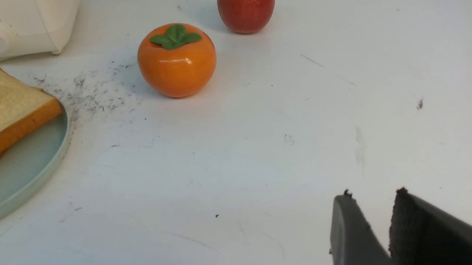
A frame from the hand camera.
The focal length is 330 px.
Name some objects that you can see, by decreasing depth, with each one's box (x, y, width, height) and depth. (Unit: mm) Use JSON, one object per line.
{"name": "white plastic appliance", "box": [0, 0, 80, 61], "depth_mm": 380}
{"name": "orange persimmon", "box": [137, 24, 79, 74], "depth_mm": 325}
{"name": "light blue plate", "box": [0, 106, 70, 113], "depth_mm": 294}
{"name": "bread slice", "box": [0, 68, 62, 86], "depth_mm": 287}

